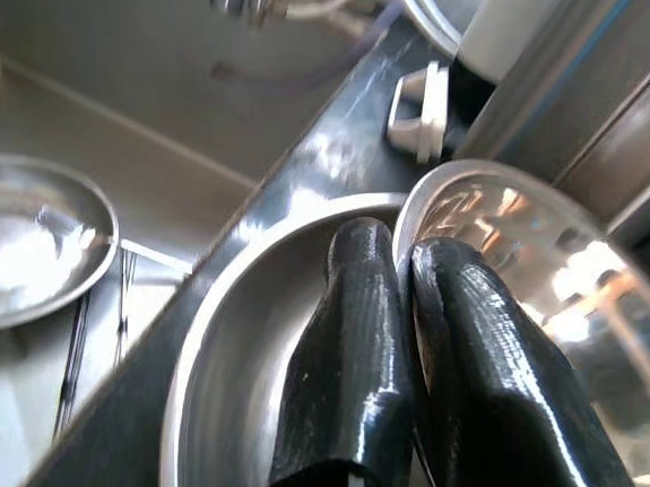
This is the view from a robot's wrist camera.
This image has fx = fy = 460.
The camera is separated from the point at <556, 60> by 198 mm.
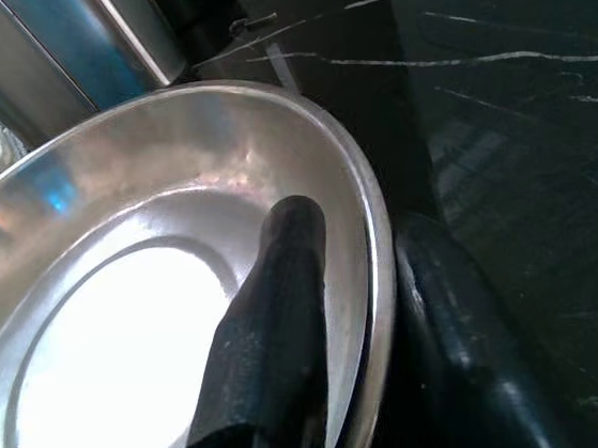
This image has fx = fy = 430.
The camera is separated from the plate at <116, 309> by 159 mm.
